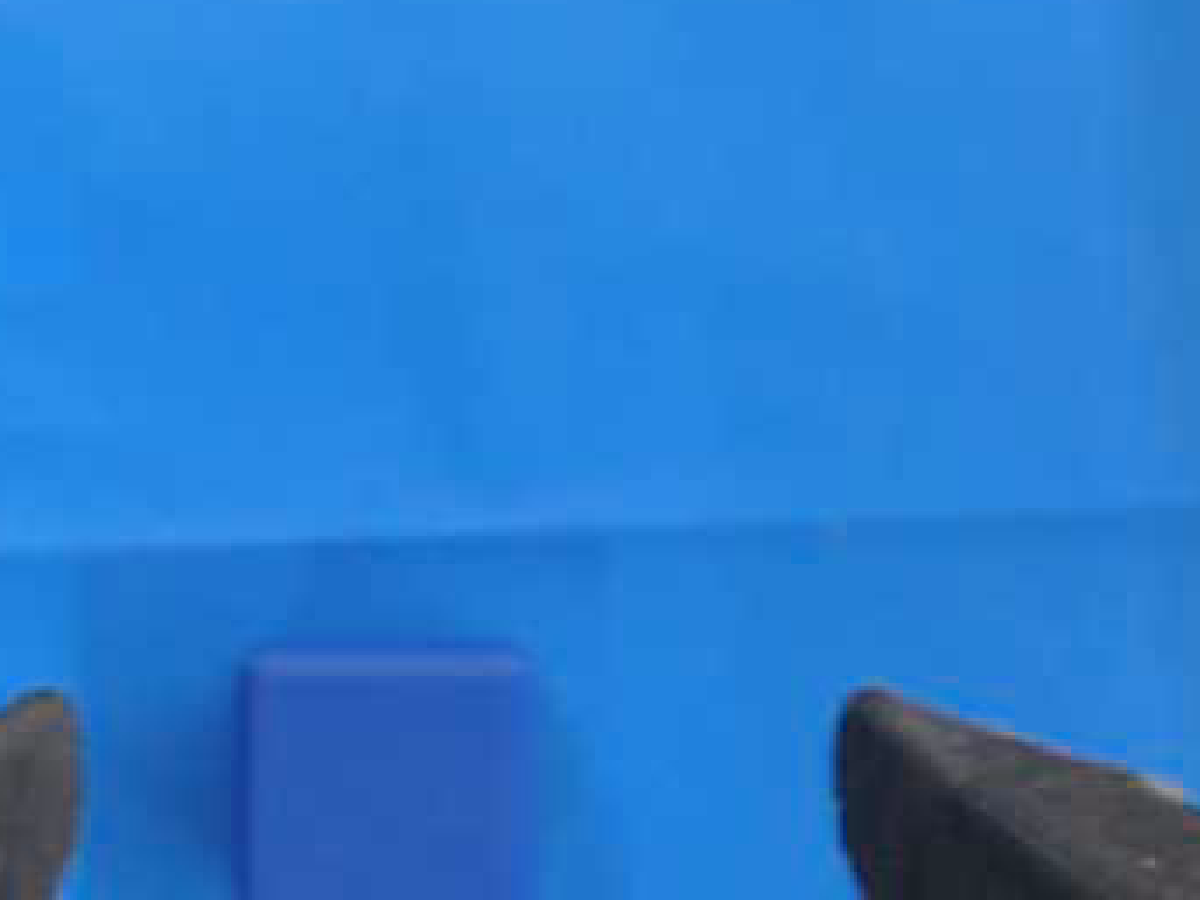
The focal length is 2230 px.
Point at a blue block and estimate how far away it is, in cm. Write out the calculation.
Pixel: (390, 786)
Edge pixels: (236, 786), (537, 786)
Size in pixels = 537 - 236 = 301 px
Physical size ~ 4.2 cm
Depth = focal length * physical size / size in pixels = 2230 * 4.2 / 301 = 31.1 cm
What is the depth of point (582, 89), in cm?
35.4
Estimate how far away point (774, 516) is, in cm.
35.3
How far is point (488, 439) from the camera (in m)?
0.355
